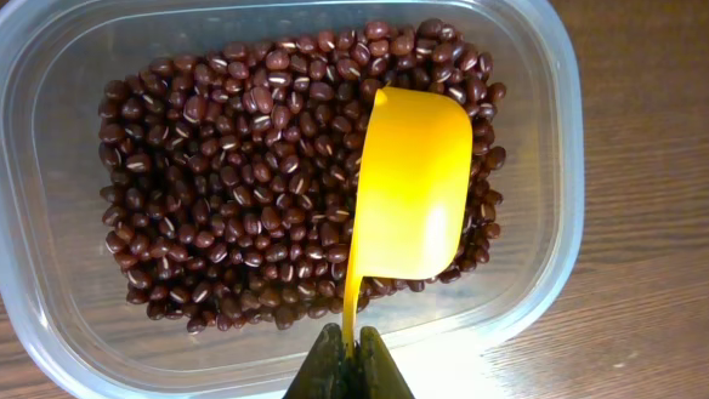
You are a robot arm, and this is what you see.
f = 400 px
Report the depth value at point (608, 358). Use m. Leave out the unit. 0.230
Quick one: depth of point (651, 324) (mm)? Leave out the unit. 234
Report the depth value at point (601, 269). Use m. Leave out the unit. 0.221
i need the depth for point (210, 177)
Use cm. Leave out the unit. 13.0
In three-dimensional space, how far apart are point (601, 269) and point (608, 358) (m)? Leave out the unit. 0.056
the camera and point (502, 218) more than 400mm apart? No.
